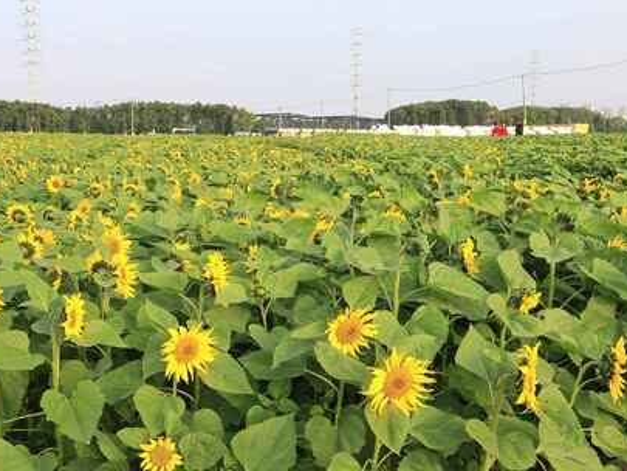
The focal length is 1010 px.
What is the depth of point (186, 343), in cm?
262.7
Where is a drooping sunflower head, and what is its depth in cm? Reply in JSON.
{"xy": [400, 385], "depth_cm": 245.6}
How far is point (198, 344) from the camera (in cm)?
263.6
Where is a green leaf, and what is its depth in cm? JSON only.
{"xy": [10, 352], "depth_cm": 258.4}
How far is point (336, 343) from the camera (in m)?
2.61
